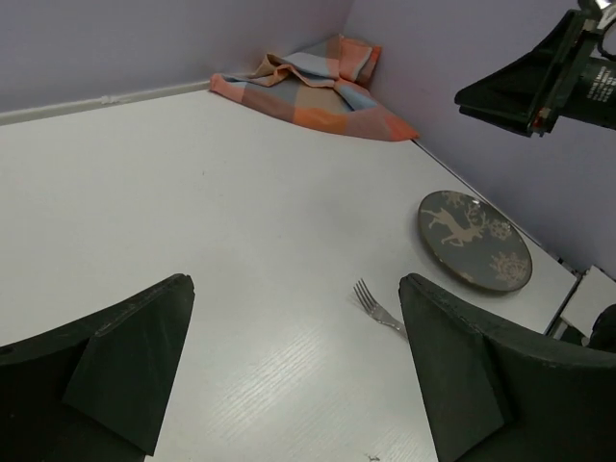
**Range to the point at (517, 299)? (in millimetres) Roughly is fine.**
~586 mm.

**In terms of distance to the camera, which is greater: the point at (268, 79) or the point at (53, 113)?**
The point at (268, 79).

**Tell me how far into the scene the point at (128, 162) sits, measured from the camera. (in millimetres) Roughly is fine.**
~527 mm.

**Between the point at (517, 299) and the point at (115, 133), how far is it? (in millimetres) Roughly is fine.**
~665 mm.

**Where along the depth axis is the point at (115, 133), counting from the camera? (in millimetres) Roughly is fine.**
~557 mm.

